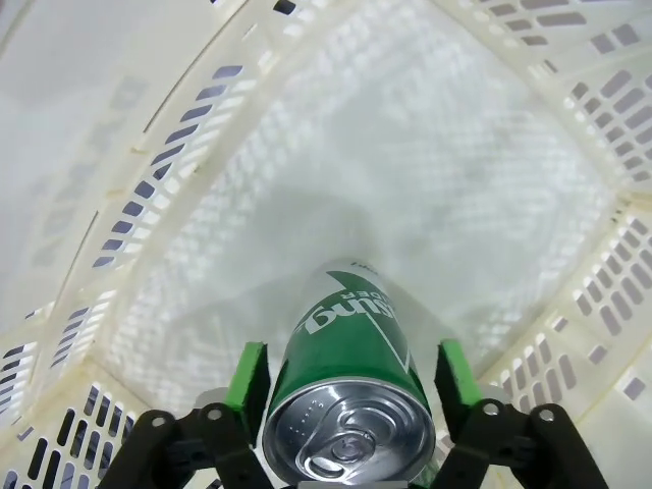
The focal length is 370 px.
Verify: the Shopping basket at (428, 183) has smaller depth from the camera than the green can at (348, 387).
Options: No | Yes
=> No
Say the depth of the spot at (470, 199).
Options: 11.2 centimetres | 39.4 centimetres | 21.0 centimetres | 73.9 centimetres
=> 21.0 centimetres
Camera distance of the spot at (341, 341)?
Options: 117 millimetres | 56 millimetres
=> 117 millimetres
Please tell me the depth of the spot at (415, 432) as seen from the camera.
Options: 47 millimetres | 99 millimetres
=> 99 millimetres
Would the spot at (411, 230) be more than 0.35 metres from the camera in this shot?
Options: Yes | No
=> No
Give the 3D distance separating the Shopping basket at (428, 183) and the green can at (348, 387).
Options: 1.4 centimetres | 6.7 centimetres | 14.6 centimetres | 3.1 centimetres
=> 14.6 centimetres
